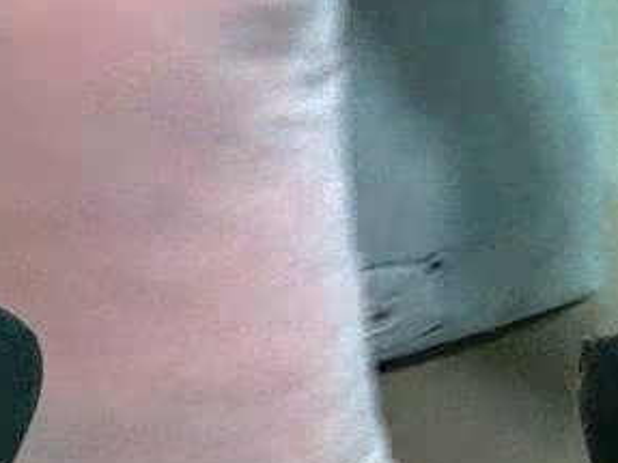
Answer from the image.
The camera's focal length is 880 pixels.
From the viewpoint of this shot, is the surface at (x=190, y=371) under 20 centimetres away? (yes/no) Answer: No
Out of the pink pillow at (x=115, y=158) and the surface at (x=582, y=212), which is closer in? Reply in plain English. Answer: It's the pink pillow at (x=115, y=158).
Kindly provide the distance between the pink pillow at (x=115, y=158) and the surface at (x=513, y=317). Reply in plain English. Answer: It's about 31.6 centimetres.
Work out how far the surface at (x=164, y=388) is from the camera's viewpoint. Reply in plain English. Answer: The depth is 41.7 centimetres.
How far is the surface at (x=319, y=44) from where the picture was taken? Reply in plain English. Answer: Approximately 39.2 centimetres.
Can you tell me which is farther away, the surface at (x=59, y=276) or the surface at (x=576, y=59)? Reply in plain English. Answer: The farther one is the surface at (x=576, y=59).
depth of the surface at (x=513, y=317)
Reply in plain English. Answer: I'd estimate 58.7 centimetres.
